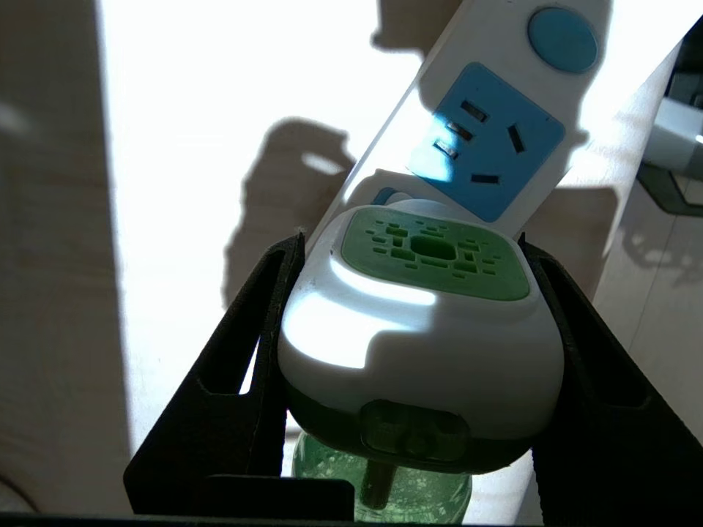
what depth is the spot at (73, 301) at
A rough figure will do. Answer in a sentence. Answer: The spot at (73, 301) appears at a camera distance of 23 centimeters.
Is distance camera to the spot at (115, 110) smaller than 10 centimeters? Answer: no
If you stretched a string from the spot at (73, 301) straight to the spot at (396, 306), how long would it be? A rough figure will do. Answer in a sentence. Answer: The Euclidean distance from the spot at (73, 301) to the spot at (396, 306) measures 21 centimeters.
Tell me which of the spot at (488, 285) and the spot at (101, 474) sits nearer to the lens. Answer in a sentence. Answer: In this photo, of the spot at (488, 285) and the spot at (101, 474), the one closer to the camera is the spot at (488, 285).
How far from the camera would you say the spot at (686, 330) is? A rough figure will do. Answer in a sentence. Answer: In camera coordinates, the spot at (686, 330) has a depth of 96 centimeters.
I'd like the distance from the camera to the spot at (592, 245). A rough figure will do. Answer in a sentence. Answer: The distance between the lens and the spot at (592, 245) is 18 centimeters.
